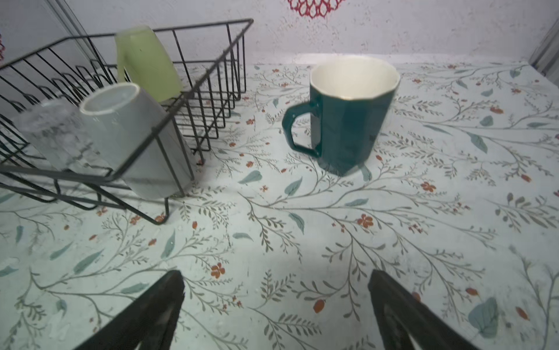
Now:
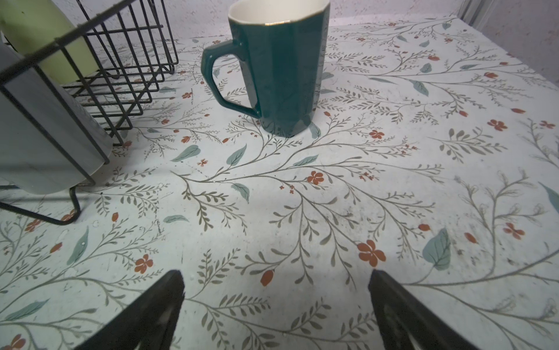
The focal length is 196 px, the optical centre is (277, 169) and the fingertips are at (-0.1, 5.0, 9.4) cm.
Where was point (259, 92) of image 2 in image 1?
[323, 140]
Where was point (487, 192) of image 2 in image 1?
[546, 269]
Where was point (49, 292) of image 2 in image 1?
[149, 277]
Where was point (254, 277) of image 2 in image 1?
[307, 302]
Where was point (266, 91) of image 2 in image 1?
[330, 141]
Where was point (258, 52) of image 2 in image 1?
[332, 114]
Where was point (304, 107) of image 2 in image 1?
[361, 155]
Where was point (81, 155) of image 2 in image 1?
[180, 175]
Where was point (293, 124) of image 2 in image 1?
[349, 167]
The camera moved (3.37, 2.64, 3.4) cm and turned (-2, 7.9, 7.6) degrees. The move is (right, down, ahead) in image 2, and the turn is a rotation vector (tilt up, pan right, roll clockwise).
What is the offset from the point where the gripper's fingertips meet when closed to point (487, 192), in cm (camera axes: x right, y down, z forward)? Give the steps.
Same point in image 1: (546, 269)
Lens distortion: small, but non-square pixels can throw off triangulation
Depth ≈ 16.8 cm
Right of the camera ≈ 18.1 cm
Down from the camera ≈ 1.8 cm
From the fingertips = (right, down, depth) - fingertips = (18.1, 1.8, 16.8) - (-0.1, 5.0, 9.4) = (18.2, -3.2, 7.4) cm
If I closed now, would that point be between the fingertips? no
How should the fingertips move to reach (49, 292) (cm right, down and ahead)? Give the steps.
Same point in image 1: (149, 277)
Lens distortion: small
Corrected for the turn = (149, 277) rotated by (2, -7.9, -7.6) degrees = (127, 298)
Parallax in x = 127 - 49 = 78 px
Pixels from centre = 127 - 277 = -150 px
Depth = (focal length · move right - pixels from centre · move ahead) / parallax = (196 · 3.37 - (-150) · 3.4) / 78 = (660.52 - (-510)) / 78 = 1170.52 / 78 = 15.0 cm
Right of the camera ≈ -17.5 cm
Down from the camera ≈ 8.8 cm
From the fingertips = (right, down, depth) - fingertips = (-17.5, 8.8, 15.0) - (-0.1, 5.0, 9.4) = (-17.4, 3.8, 5.6) cm
If I closed now, would that point be between the fingertips? no
